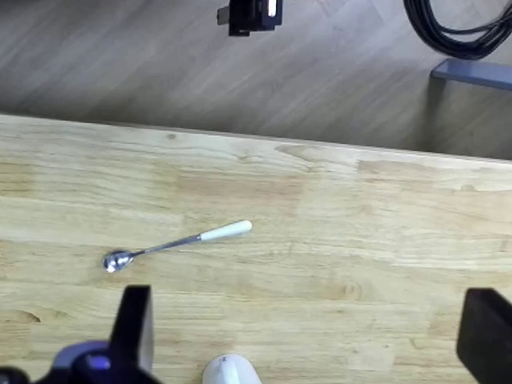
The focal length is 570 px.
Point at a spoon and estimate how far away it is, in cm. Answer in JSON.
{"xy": [117, 258], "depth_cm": 66.2}
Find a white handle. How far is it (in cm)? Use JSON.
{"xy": [235, 228], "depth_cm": 66.7}
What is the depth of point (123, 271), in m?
0.675
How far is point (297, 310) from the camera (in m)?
0.720
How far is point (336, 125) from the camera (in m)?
1.387
